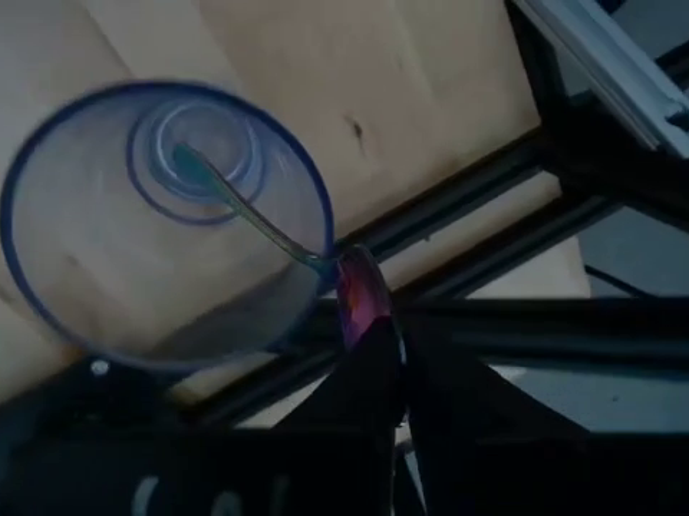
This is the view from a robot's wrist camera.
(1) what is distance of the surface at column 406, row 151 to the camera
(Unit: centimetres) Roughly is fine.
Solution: 28 centimetres.
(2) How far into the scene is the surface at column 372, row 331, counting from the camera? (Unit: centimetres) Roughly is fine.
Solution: 9 centimetres.
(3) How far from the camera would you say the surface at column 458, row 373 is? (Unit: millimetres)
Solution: 75 millimetres.
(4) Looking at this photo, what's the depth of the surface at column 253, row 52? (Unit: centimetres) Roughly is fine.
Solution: 25 centimetres.
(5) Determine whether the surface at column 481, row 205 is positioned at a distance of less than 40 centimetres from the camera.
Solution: Yep.
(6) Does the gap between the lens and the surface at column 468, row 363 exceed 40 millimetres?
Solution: Yep.
